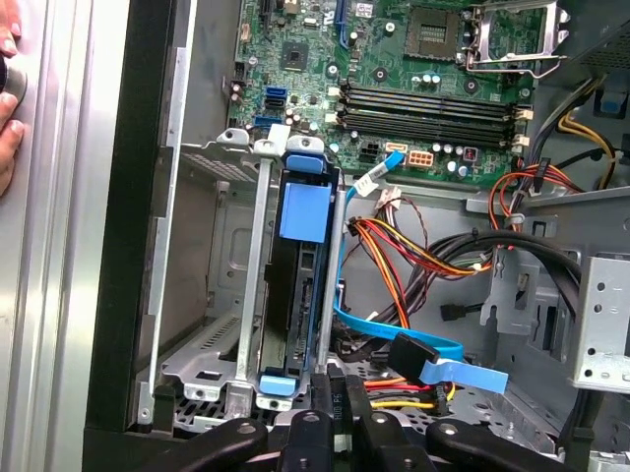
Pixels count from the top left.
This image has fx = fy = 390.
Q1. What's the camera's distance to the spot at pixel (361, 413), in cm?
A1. 11.5 centimeters

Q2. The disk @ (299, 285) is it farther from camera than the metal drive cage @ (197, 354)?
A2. no

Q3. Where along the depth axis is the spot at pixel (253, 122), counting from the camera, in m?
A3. 0.326 meters

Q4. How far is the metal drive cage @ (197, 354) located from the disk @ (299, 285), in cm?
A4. 8.1 centimeters

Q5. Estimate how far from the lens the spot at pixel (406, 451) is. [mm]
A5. 88 millimeters

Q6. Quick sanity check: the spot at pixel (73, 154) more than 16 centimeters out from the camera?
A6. yes

